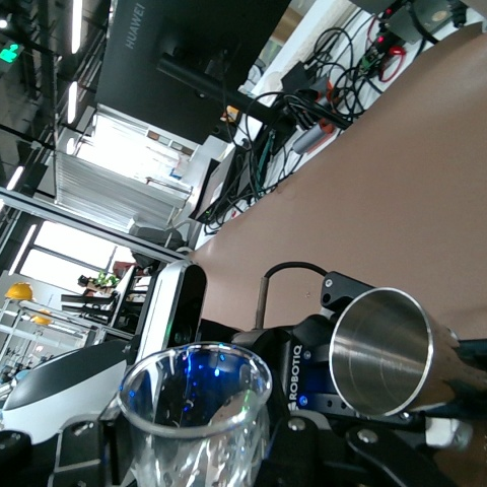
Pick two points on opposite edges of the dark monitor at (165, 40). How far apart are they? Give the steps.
True span ≈ 30.9 cm
Endpoints: (114, 20), (247, 73)
Span in the image = √((247 - 114)² + (73 - 20)²) = 143 px
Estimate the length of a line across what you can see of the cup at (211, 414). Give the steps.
True span ≈ 4.5 cm
Endpoints: (124, 414), (267, 414)
Span in the image = 267 - 124 = 143 px
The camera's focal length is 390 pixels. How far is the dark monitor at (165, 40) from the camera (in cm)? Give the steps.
Depth = focal length × true span / span in the image = 390 × 30.9 / 143 = 84.3 cm
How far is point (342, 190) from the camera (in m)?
0.567
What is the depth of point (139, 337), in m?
0.269
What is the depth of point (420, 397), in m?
0.162
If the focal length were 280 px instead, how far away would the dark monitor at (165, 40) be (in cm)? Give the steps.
Depth = focal length × true span / span in the image = 280 × 30.9 / 143 = 60.5 cm
